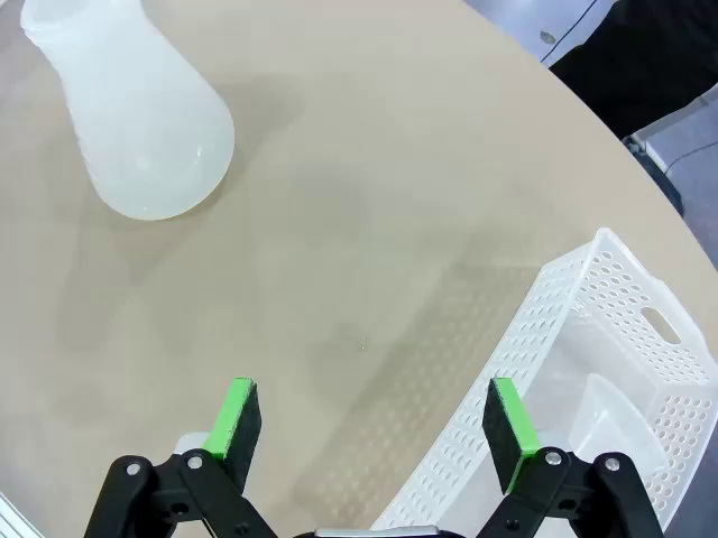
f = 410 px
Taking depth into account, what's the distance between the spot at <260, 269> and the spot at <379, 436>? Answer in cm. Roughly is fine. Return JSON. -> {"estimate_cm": 14}
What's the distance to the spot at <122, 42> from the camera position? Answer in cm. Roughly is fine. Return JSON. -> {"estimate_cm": 12}
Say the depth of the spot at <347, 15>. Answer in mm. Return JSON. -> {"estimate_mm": 298}
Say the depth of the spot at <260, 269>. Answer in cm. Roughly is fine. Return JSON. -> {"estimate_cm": 26}
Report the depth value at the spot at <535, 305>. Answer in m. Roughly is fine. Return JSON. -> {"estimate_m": 0.26}
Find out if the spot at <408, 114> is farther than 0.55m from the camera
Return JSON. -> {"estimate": false}
